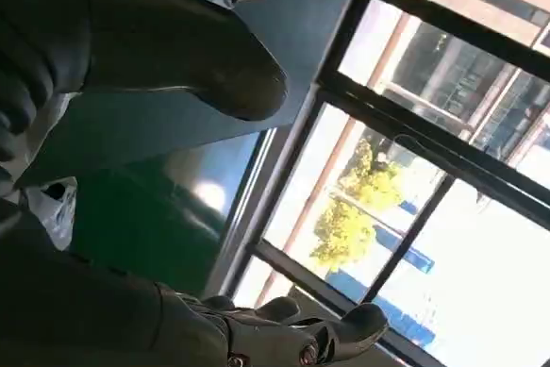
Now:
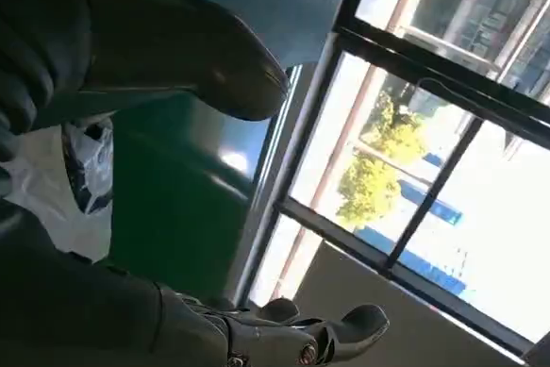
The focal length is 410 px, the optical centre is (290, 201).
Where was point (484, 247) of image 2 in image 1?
[454, 299]
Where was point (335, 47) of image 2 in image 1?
[316, 98]
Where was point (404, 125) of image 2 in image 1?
[381, 172]
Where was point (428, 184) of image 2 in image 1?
[402, 234]
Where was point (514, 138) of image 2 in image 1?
[484, 195]
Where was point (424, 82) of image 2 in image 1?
[399, 138]
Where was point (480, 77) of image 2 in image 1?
[453, 137]
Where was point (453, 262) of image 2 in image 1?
[423, 311]
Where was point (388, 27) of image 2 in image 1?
[369, 83]
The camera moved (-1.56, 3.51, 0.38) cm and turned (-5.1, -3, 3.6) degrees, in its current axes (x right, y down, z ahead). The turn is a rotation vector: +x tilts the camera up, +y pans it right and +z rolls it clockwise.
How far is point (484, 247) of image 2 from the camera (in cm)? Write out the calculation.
In image 1: (454, 299)
Lens distortion: small
Corrected for the turn = (454, 299) rotated by (5.1, 3, -3.6) degrees = (481, 252)
Shift in y = 252 - 247 = 5 px, too small to triangulate
Depth: about 283.5 cm
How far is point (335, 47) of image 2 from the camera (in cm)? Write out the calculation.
In image 1: (316, 98)
Lens distortion: small
Corrected for the turn = (316, 98) rotated by (5.1, 3, -3.6) degrees = (331, 55)
Shift in y = 55 - 47 = 8 px, too small to triangulate
Depth: about 281.0 cm
